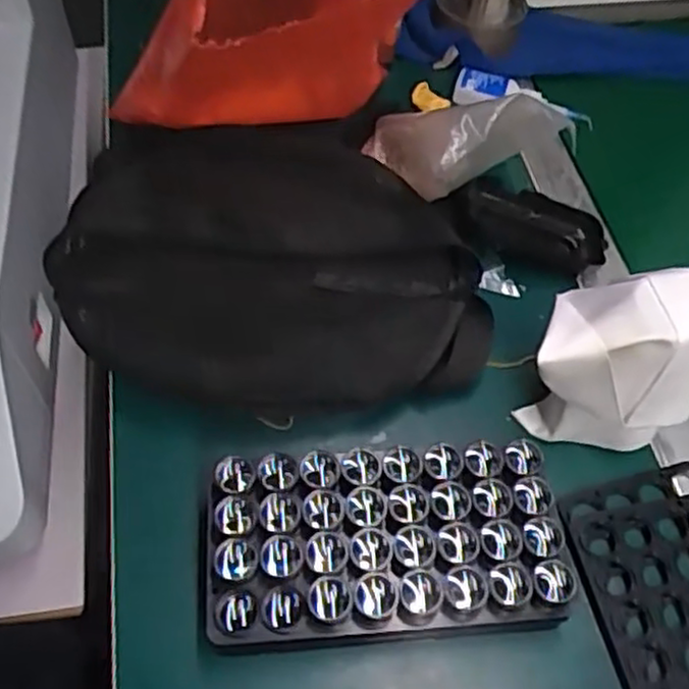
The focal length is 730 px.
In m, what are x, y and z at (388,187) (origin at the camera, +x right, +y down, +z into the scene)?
(0.033, -0.117, 0.543)

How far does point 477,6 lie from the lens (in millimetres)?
651

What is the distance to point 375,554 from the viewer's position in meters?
0.388

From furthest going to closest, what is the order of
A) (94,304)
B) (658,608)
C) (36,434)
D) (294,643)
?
(36,434) > (94,304) > (658,608) > (294,643)

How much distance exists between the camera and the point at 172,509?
44.7 centimetres

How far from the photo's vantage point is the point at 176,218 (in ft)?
1.741

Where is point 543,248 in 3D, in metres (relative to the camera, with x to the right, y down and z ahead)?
(0.153, -0.074, 0.561)

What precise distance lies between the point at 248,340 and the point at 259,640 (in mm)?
191

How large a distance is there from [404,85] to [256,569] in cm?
45.1

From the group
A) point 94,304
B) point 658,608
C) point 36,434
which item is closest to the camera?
point 658,608

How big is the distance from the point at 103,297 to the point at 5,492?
180mm

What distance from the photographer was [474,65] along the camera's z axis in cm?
66.2

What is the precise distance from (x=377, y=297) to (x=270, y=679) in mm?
242

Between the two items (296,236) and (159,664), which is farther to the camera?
(296,236)

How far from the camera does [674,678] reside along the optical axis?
1.320 ft

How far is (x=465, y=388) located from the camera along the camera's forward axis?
1.624ft

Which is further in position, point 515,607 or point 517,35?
point 517,35

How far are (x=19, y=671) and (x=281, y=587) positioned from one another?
0.322 metres

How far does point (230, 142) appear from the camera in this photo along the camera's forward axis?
0.547 m

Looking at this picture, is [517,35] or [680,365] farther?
[517,35]

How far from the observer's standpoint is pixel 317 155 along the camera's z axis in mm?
532

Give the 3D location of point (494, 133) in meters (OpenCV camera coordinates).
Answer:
(0.104, -0.146, 0.505)
